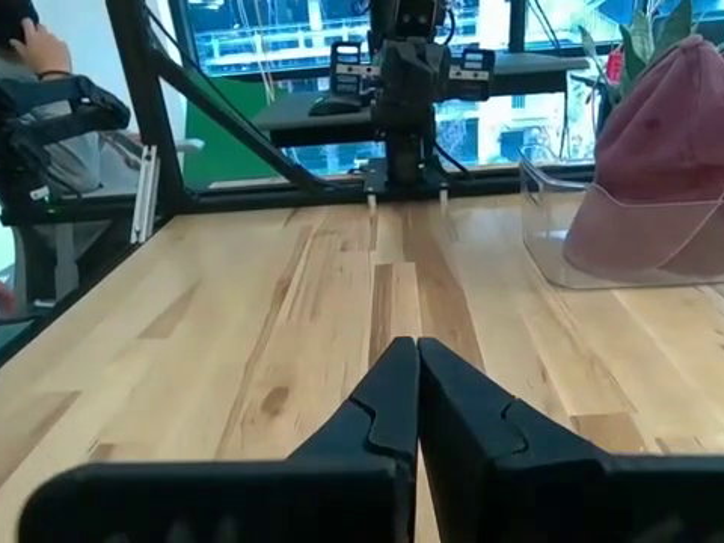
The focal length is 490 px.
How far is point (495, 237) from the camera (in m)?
0.586
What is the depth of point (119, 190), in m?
0.821
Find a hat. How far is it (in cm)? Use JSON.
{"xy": [690, 130], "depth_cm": 38.9}
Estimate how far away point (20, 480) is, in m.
0.302
